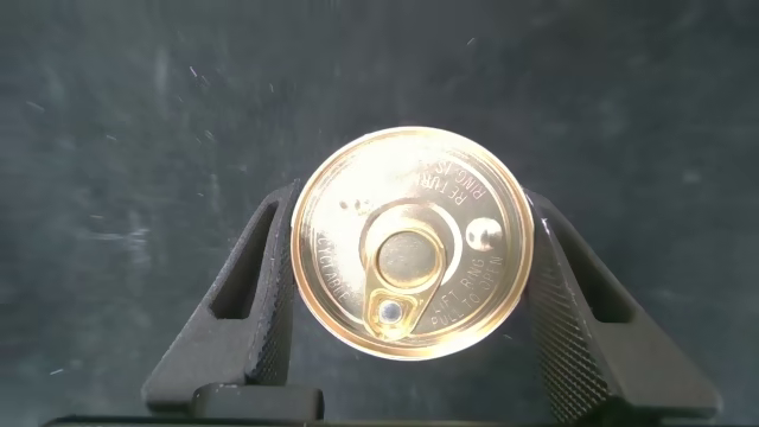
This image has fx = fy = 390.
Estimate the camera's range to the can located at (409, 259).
The depth is 10.1 cm.

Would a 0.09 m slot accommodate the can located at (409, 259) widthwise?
yes

